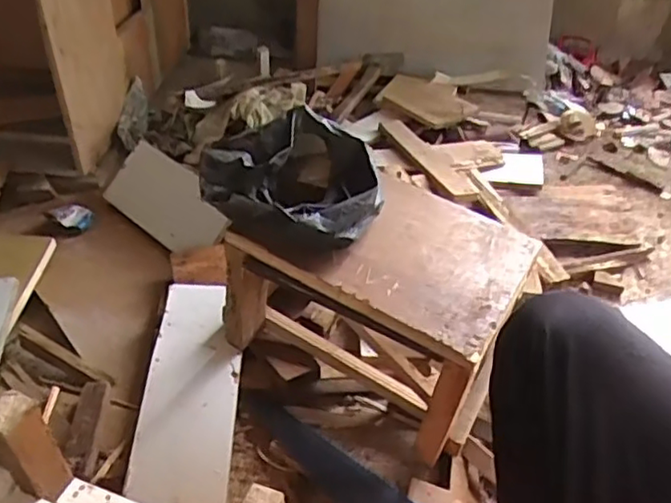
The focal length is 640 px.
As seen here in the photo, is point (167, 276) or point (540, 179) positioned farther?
point (540, 179)

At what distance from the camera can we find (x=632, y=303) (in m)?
1.079

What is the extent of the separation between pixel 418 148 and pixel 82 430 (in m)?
0.846

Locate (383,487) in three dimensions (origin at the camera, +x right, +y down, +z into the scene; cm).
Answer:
(5.7, 28.1, 76.3)

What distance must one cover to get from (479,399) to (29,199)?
3.025 ft

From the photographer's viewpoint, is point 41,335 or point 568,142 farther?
point 568,142

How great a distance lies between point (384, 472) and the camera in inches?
31.08

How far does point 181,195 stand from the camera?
1.155 m

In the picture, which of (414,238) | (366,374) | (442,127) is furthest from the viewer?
(442,127)

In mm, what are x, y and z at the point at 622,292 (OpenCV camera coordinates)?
(503, 72, 1130)

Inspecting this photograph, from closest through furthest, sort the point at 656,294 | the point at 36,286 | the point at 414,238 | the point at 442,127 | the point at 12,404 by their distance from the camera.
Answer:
1. the point at 12,404
2. the point at 414,238
3. the point at 36,286
4. the point at 656,294
5. the point at 442,127

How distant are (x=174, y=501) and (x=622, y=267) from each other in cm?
88.1

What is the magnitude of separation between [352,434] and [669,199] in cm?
97.2

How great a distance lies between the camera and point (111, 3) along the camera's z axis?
1.303 meters

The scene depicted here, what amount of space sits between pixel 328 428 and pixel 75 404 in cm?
33.8

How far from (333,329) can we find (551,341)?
517 millimetres

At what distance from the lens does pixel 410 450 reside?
2.716 feet

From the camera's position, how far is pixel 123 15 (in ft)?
4.596

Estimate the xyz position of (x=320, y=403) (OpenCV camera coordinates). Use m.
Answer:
(-0.021, 0.209, 0.883)

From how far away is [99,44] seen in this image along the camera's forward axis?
1267 millimetres

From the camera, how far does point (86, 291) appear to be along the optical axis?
3.355 feet

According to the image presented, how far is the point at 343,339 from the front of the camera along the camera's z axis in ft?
3.178

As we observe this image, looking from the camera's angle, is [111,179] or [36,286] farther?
[111,179]
